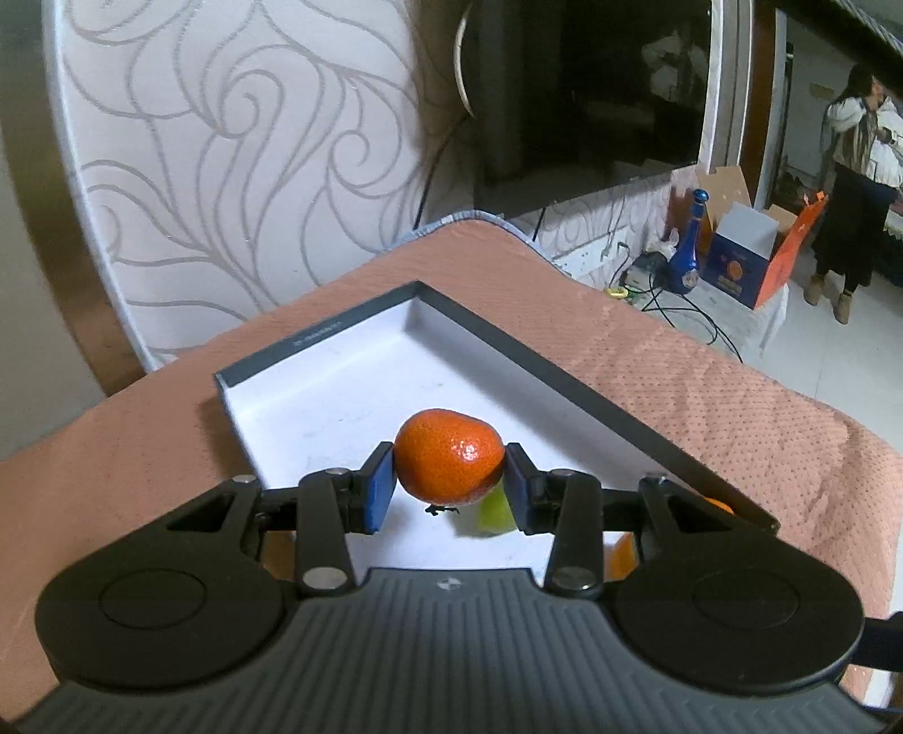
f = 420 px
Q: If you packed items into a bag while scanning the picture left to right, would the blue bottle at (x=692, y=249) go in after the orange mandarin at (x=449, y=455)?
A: yes
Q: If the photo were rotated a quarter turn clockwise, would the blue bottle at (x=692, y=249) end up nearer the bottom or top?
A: bottom
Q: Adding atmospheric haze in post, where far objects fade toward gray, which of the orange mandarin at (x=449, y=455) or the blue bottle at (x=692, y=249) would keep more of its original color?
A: the orange mandarin
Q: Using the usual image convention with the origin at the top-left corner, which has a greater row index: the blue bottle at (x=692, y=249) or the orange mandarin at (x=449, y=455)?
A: the orange mandarin
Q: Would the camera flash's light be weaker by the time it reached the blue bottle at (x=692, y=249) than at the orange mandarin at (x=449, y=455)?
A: yes
